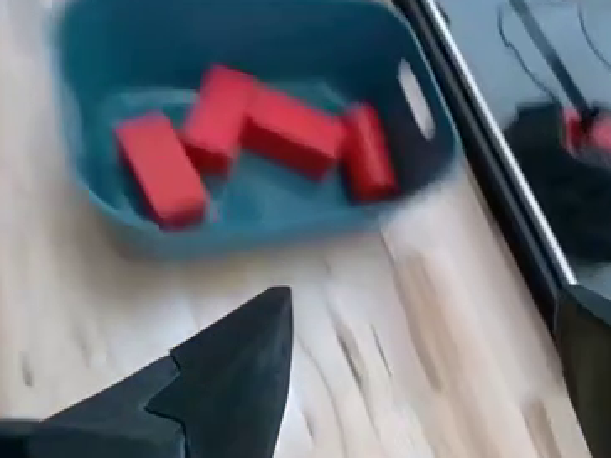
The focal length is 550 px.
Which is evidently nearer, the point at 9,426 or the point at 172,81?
the point at 9,426

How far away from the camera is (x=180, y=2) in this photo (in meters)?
0.316

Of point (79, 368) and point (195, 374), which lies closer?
point (195, 374)

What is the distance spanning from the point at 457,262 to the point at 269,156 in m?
0.146

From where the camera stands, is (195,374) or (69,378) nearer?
(195,374)

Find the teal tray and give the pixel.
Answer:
(277, 213)

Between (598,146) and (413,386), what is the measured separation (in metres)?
1.042

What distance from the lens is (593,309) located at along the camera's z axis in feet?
0.285

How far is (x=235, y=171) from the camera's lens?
354 millimetres

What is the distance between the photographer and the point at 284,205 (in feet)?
1.156

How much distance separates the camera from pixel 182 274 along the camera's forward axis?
32.0 centimetres

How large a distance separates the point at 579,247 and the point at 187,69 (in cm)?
130.9

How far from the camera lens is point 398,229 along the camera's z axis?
370mm

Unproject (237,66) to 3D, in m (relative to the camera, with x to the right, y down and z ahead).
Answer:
(-0.044, -0.107, 0.366)

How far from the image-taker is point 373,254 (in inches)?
14.04

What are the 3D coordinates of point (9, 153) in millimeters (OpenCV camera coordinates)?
(-165, -43, 326)

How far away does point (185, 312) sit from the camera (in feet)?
1.020

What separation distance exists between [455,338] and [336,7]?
22.5 centimetres
